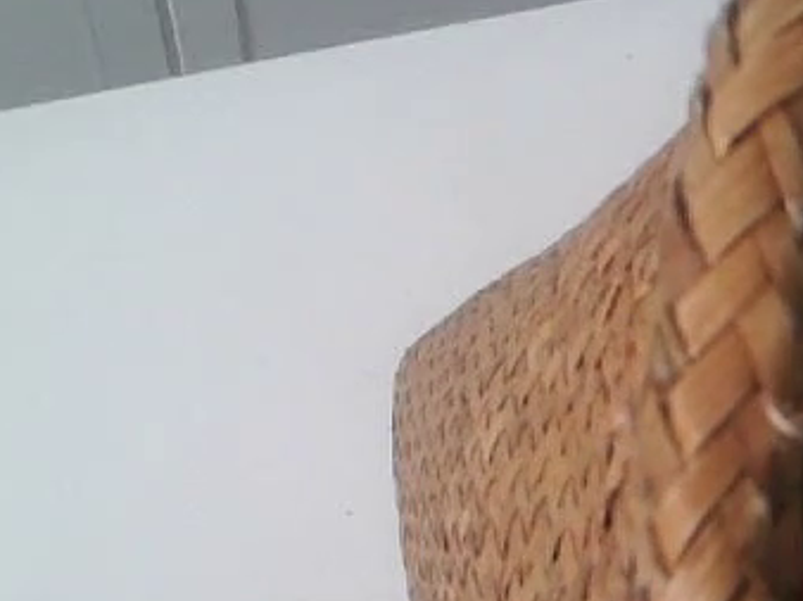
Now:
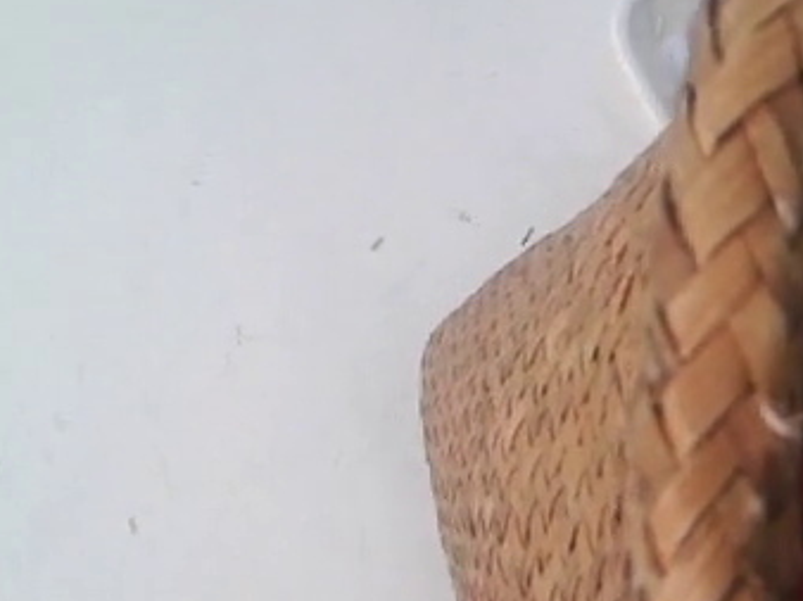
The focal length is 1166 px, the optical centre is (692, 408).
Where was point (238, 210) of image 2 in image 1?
[372, 535]
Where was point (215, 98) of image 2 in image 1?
[354, 451]
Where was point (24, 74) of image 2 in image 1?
[211, 450]
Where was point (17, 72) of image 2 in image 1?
[206, 448]
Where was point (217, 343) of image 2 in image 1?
out of view
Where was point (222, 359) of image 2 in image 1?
out of view
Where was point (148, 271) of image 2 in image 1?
[302, 592]
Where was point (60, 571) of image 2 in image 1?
out of view
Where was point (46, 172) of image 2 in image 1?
[225, 522]
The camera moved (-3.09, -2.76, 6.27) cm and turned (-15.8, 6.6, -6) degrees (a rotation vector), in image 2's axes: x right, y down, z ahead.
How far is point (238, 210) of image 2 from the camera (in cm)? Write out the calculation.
In image 1: (372, 535)
Lens distortion: small
With the camera's turn undone = (372, 535) rotated by (15.8, -6.6, 6) degrees = (222, 166)
Disparity in y = 166 - 210 = -44 px
Pixels from centre = 166 - 408 = -242 px
Depth = (focal length * move down - pixels from centre * move ahead) / disparity = (1166 * (-2.76) - (-242) * 6.27) / (-44) = (-3218.16 - (-1517.34)) / (-44) = -1700.82 / (-44) = 38.7 cm
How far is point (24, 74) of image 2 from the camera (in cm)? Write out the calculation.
In image 1: (211, 450)
Lens distortion: too large to triangulate
Estimated depth: about 38.1 cm
